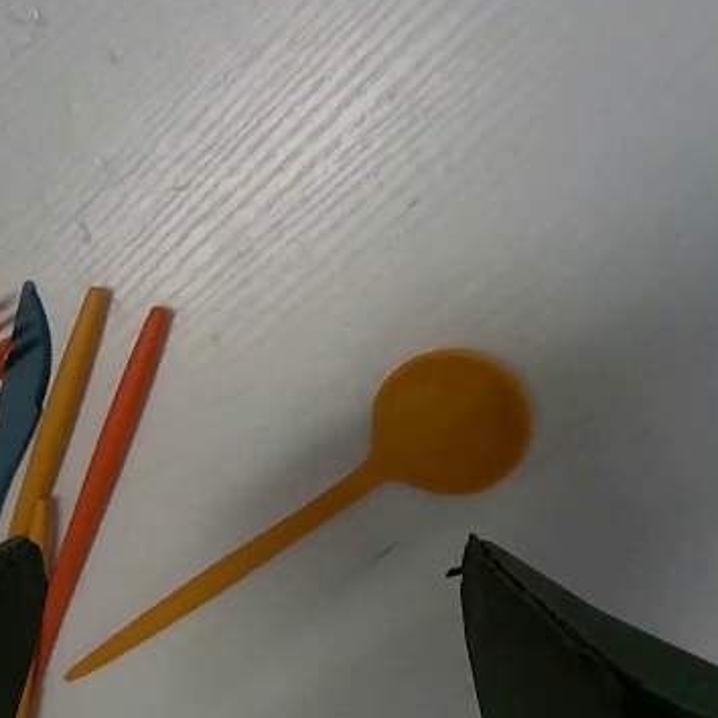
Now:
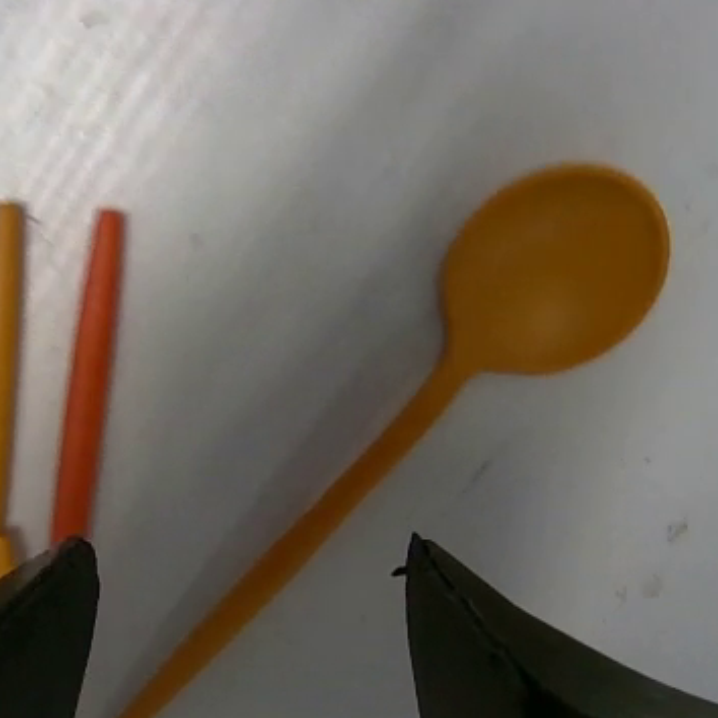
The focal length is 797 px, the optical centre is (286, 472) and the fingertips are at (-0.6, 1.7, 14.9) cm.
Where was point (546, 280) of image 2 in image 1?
[446, 426]
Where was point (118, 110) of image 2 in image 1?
[183, 246]
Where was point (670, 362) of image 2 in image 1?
[537, 512]
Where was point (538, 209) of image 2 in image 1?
[445, 375]
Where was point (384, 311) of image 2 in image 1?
[332, 418]
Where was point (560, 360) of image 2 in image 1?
[451, 487]
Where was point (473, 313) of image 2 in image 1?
[389, 436]
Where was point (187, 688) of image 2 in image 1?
[144, 645]
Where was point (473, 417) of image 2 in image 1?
[384, 512]
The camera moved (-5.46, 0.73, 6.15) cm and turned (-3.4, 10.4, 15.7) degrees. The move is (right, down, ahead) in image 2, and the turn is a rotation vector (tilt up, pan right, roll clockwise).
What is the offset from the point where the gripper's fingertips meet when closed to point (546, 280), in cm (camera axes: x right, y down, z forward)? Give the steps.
In image 1: (446, 426)
Lens distortion: small
With the camera's turn undone = (446, 426) rotated by (3.4, -10.4, -15.7) degrees = (277, 358)
Parallax in x = 277 - 546 = -269 px
Pixels from centre = 277 - 286 = -9 px
Depth = (focal length * move right - pixels from centre * move ahead) / parallax = (797 * (-5.46) - (-9) * 6.15) / (-269) = (-4351.62 - (-55.35)) / (-269) = -4296.27 / (-269) = 16.0 cm
Right of the camera = (x - centre x) * depth / focal length = (546 - 286) * 16.0 / 797 = 5.2 cm
Down from the camera = (y - centre y) * depth / focal length = (280 - 472) * 16.0 / 797 = -3.9 cm
From the fingertips = (right, down, depth) - fingertips = (5.2, -3.9, 16.0) - (-0.6, 1.7, 14.9) = (5.8, -5.6, 1.1) cm
If I closed now, would that point be between the fingertips? no
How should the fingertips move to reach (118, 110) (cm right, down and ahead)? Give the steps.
In image 1: (183, 246)
Lens distortion: small
With the camera's turn undone = (183, 246) rotated by (3.4, -10.4, -15.7) degrees = (-40, 242)
Parallax in x = -40 - 118 = -158 px
Pixels from centre = -40 - 286 = -326 px
Depth = (focal length * move right - pixels from centre * move ahead) / parallax = (797 * (-5.46) - (-326) * 6.15) / (-158) = (-4351.62 - (-2004.9)) / (-158) = -2346.72 / (-158) = 14.9 cm
Right of the camera = (x - centre x) * depth / focal length = (118 - 286) * 14.9 / 797 = -3.1 cm
Down from the camera = (y - centre y) * depth / focal length = (110 - 472) * 14.9 / 797 = -6.8 cm
From the fingertips = (right, down, depth) - fingertips = (-3.1, -6.8, 14.9) - (-0.6, 1.7, 14.9) = (-2.5, -8.5, 0.0) cm
If I closed now, would that point be between the fingertips? no
